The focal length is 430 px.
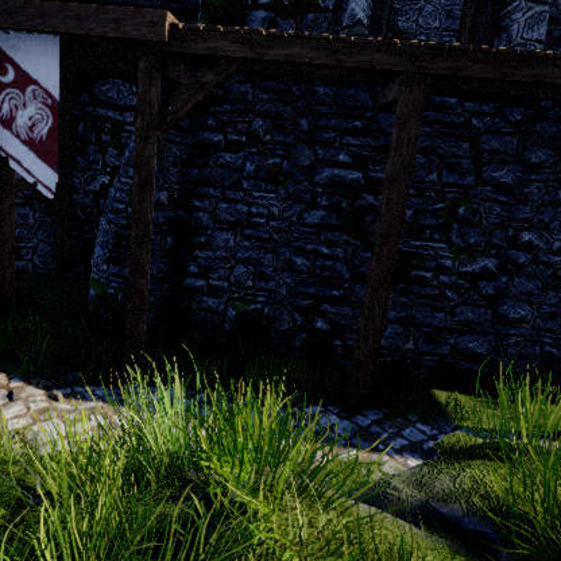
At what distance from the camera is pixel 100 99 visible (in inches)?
440

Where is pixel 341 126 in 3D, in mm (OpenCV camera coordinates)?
(1211, -3140, 8516)

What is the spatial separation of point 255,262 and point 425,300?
3505 mm

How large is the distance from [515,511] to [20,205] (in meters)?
13.4

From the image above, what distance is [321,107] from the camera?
27.9ft

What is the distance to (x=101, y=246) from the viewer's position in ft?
29.0

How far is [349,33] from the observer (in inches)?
325

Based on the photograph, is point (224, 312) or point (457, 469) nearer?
point (457, 469)

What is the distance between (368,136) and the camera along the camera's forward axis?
8.60 meters

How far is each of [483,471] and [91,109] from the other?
472 inches

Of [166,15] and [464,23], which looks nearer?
[166,15]

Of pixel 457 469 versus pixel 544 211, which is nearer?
pixel 457 469

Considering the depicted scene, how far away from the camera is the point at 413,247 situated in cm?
895

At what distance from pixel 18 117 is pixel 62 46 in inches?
76.7

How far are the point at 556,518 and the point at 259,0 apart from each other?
30.0 feet

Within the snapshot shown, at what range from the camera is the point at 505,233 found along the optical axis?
29.5ft

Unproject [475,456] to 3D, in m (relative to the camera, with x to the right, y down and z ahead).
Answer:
(1.71, 1.53, 4.25)

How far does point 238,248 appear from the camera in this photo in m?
8.91

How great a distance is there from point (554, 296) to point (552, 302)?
142 mm

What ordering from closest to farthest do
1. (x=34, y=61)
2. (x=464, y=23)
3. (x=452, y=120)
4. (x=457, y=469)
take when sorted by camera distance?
(x=457, y=469), (x=34, y=61), (x=452, y=120), (x=464, y=23)

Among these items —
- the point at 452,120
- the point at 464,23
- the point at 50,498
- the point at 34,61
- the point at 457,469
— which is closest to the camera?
the point at 50,498

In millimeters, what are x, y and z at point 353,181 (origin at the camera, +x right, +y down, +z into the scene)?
(1457, -2050, 8727)

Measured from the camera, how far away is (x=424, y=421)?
306 inches
